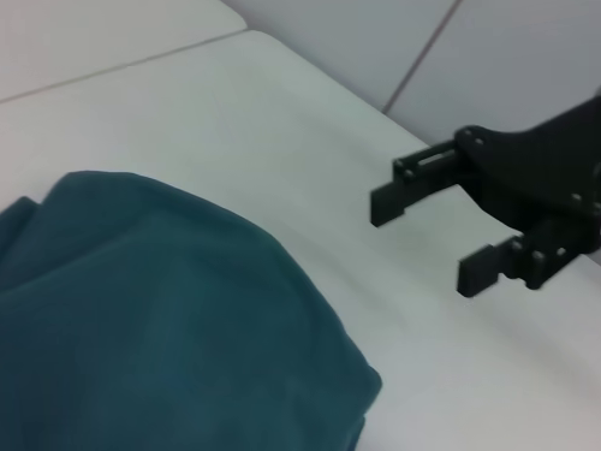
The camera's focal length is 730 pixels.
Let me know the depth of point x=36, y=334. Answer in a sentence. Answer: The depth is 14.4 in.
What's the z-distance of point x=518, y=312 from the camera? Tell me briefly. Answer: Roughly 24.9 in from the viewpoint.
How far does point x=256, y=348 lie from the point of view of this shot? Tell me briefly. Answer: Around 16.9 in.
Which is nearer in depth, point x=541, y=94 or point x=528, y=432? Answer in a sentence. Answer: I'd say point x=528, y=432.
